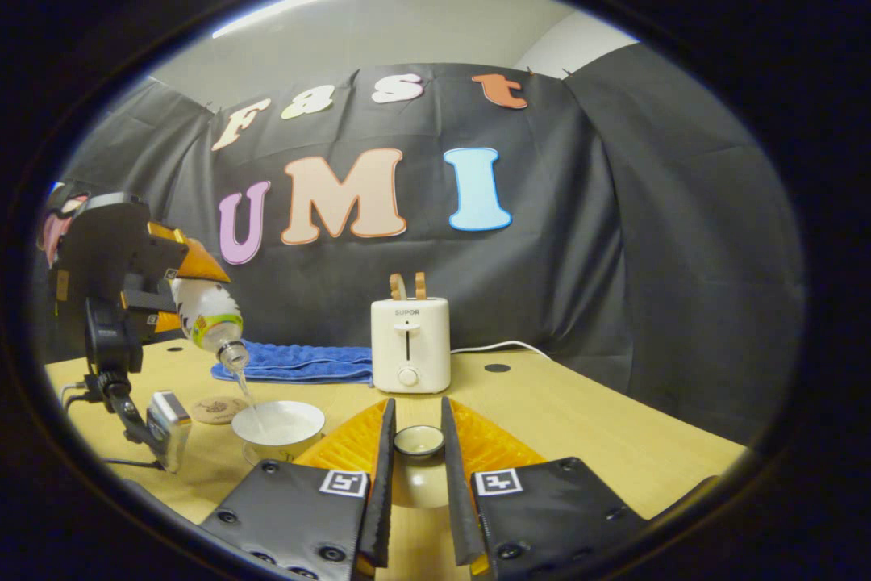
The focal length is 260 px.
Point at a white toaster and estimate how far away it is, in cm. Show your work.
Pixel: (410, 343)
Opposite edges: (372, 347), (448, 345)
Apparent span = √((448 - 372)² + (347 - 345)²) = 76 px
Actual span ≈ 13.1 cm
Distance = focal length · actual span / apparent span = 260 · 13.1 / 76 = 44.8 cm
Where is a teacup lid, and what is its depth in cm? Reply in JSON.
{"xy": [418, 442], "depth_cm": 11.5}
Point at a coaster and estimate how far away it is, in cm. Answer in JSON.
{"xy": [215, 408], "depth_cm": 26.9}
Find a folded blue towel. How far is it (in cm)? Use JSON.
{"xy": [295, 364], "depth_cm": 49.9}
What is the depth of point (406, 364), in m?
0.419
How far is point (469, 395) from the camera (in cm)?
41.6
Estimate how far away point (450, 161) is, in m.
0.714
